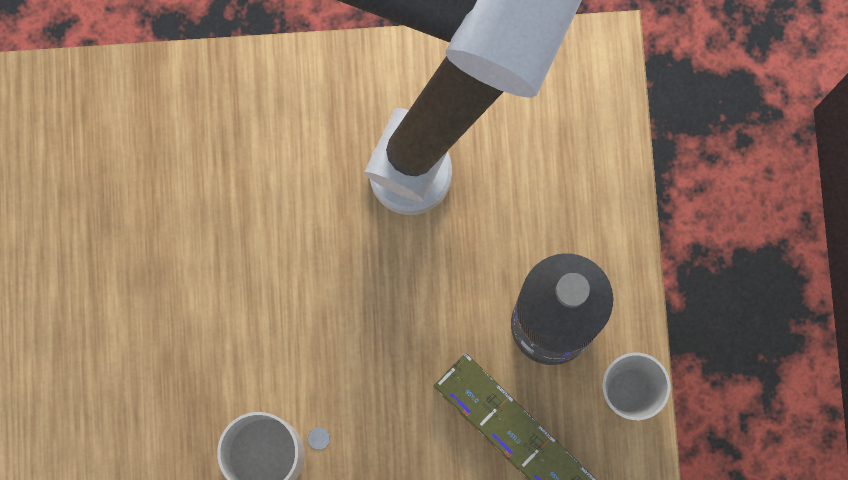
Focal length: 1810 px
Estimate the distance between the camera and the cup at <636, 386>.
[A] 6.4 ft [B] 1.6 ft [C] 3.2 ft

A

Estimate the distance between the camera and the coin at <318, 438>.
[A] 41.8 ft [B] 22.3 ft [C] 11.9 ft [D] 6.3 ft

D

Estimate the distance between the camera and the bottle at <561, 308>.
[A] 2.6 ft [B] 1.2 ft [C] 5.5 ft [D] 0.6 ft

C

Estimate the distance between the camera and the spot at <398, 309>.
[A] 4.5 ft [B] 6.4 ft

B

